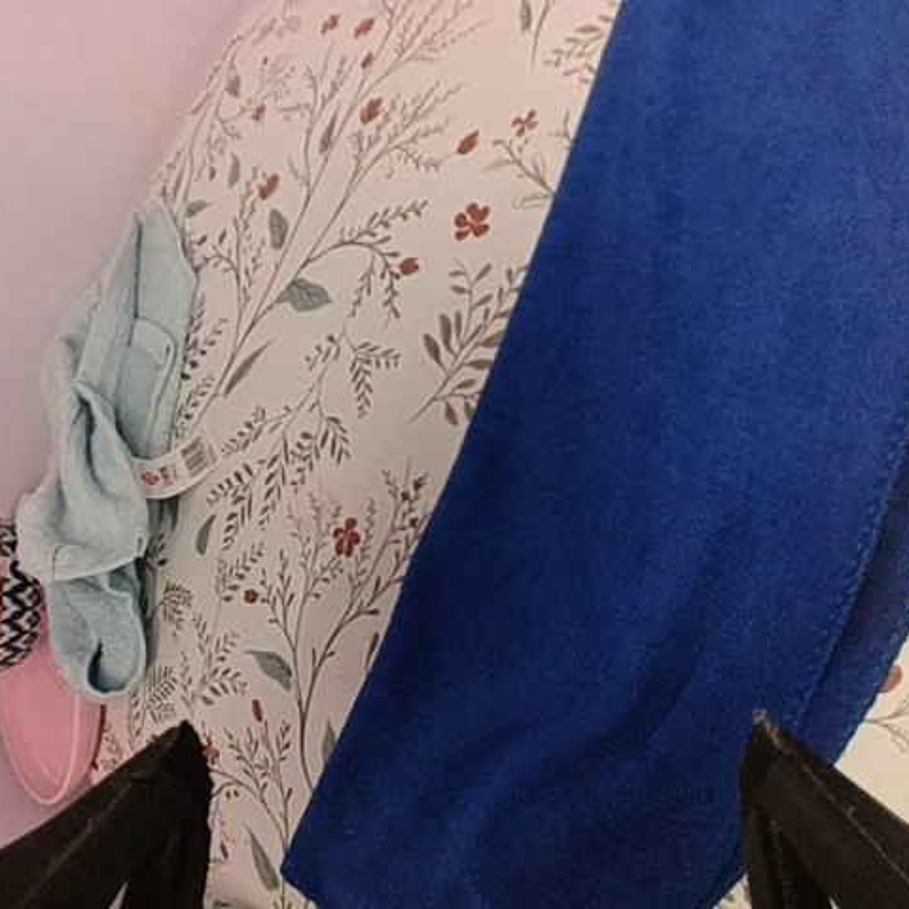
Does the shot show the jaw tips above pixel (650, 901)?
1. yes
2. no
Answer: 1. yes
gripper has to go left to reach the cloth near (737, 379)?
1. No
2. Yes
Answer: 1. No
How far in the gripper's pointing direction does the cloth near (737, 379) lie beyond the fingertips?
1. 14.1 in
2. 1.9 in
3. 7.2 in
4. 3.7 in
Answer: 4. 3.7 in
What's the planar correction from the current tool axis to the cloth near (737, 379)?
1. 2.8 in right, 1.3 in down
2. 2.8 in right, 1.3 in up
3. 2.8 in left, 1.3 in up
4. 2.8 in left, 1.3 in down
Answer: 2. 2.8 in right, 1.3 in up
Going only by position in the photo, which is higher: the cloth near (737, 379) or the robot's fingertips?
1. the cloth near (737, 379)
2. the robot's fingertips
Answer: 1. the cloth near (737, 379)
